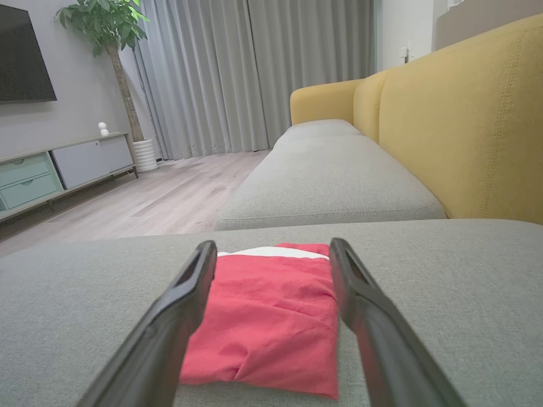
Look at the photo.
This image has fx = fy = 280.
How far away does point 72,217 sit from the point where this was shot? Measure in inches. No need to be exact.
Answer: Point 72,217 sits about 80 in away.
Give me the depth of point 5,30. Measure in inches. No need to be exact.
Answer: The camera is 82 in from point 5,30.
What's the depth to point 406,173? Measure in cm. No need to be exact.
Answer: 80 cm, roughly.
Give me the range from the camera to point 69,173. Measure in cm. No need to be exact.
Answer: Approximately 224 cm.
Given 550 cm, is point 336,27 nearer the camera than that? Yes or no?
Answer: yes
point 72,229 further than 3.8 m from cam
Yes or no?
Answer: no
